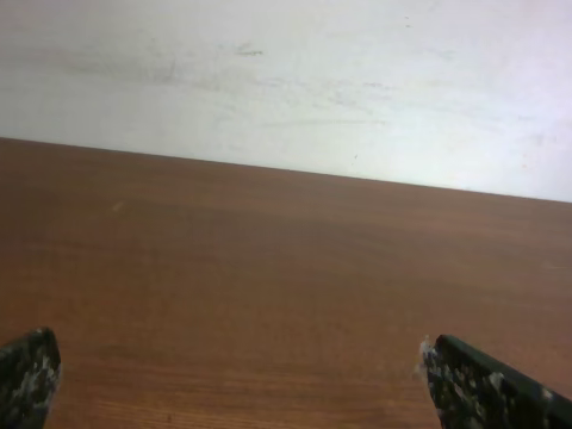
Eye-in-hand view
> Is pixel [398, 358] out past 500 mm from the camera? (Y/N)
N
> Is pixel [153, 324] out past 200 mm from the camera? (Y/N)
Y
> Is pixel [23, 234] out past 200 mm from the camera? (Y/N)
Y
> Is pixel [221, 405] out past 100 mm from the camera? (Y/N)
Y
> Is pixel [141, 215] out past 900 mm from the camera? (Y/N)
N
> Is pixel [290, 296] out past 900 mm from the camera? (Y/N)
N
